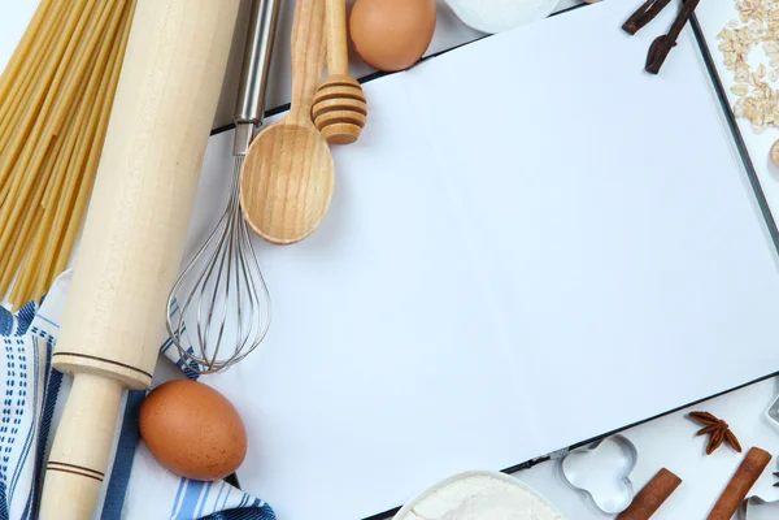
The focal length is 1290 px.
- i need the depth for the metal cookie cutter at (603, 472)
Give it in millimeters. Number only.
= 681
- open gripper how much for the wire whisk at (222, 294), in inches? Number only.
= 1.9
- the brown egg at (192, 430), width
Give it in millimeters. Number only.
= 42
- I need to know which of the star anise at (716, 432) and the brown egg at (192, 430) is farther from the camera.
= star anise
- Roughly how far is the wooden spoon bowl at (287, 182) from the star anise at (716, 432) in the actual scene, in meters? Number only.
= 0.268
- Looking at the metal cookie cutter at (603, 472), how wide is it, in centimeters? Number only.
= 3.9
